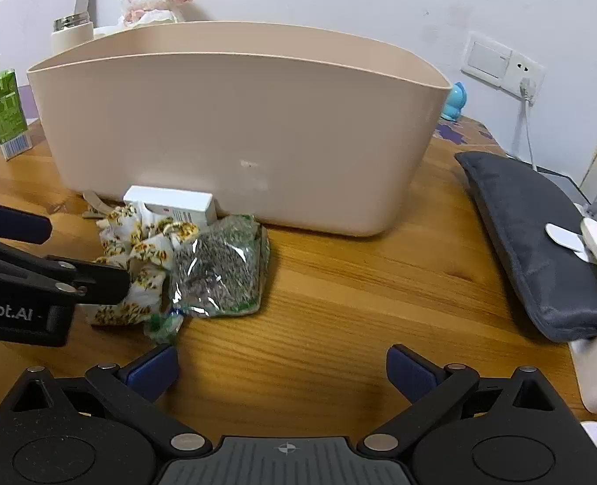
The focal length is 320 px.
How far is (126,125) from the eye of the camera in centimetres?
16.9

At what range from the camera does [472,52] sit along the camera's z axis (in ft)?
1.564

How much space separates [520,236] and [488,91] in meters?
0.475

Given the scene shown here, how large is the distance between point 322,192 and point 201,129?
0.080 meters

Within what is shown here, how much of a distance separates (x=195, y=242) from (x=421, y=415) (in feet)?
0.462

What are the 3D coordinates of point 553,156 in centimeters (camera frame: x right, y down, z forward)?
(57.7, -20.9, 55.7)

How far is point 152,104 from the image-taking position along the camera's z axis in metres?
0.158

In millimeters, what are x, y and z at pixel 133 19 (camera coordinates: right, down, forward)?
(-284, -409, 429)

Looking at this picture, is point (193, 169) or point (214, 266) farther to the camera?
point (193, 169)

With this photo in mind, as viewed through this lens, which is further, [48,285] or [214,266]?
[214,266]

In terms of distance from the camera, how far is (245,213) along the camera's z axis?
0.212m

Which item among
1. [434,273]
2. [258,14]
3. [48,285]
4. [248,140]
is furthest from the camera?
[258,14]

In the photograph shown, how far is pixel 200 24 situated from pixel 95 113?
20.3 cm

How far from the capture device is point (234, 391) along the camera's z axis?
0.468ft

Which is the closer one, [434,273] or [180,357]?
[180,357]

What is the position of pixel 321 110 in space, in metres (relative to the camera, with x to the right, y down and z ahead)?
(0.012, -0.067, 0.156)

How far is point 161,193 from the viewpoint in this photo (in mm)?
196

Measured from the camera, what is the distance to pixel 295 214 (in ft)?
0.690

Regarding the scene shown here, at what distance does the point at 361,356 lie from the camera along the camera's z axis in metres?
0.166

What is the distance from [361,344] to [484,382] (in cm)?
9.4

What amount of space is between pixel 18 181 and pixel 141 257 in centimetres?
24.0

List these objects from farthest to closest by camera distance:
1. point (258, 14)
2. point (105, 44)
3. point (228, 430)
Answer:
point (258, 14)
point (105, 44)
point (228, 430)

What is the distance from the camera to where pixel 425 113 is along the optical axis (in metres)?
0.156
